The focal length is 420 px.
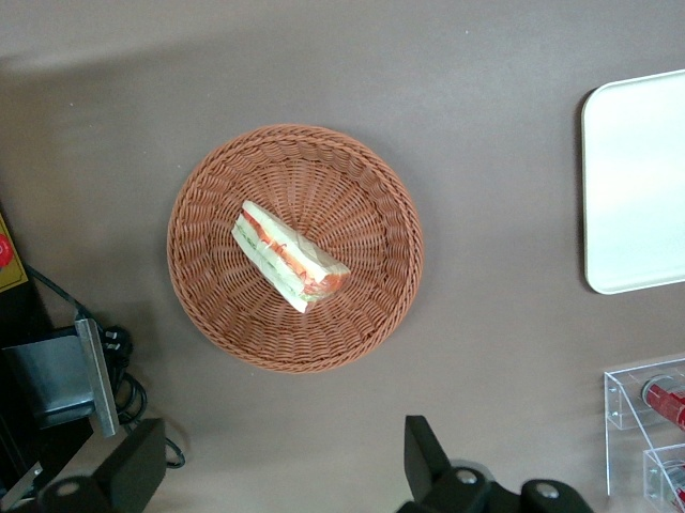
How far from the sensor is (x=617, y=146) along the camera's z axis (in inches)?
19.92

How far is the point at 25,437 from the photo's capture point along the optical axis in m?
0.447

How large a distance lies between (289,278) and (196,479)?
396 millimetres

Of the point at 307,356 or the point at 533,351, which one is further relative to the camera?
the point at 533,351

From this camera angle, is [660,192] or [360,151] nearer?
[360,151]

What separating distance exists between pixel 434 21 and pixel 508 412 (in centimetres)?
52.5

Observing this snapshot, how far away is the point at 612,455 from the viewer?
62.1 cm

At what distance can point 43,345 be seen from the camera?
465 mm

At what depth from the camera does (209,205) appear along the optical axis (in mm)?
489

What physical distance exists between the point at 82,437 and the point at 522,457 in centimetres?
61.4

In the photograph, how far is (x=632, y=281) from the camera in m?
0.549

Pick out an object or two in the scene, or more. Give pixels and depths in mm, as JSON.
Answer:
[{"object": "cream tray", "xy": [642, 182], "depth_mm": 518}, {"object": "sandwich", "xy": [290, 257], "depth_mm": 426}, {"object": "round reddish-brown wicker basket", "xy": [214, 299], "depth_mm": 517}]

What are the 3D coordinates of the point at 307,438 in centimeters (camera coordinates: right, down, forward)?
(-5.5, 25.6, 59.8)

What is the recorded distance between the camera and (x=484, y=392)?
58.9cm

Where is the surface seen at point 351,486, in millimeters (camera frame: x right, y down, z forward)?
(9, 339, 621)

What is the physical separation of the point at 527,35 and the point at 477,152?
139 millimetres

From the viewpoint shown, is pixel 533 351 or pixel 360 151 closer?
pixel 360 151

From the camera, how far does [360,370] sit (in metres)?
0.573
